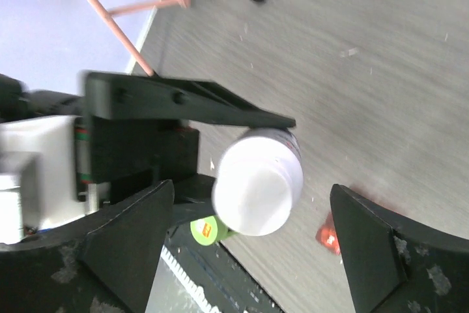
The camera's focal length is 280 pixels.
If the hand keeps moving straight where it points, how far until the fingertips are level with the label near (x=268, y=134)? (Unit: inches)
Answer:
around 1.5 inches
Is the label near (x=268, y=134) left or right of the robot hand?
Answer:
right
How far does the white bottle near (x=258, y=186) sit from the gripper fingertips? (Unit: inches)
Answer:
around 0.7 inches
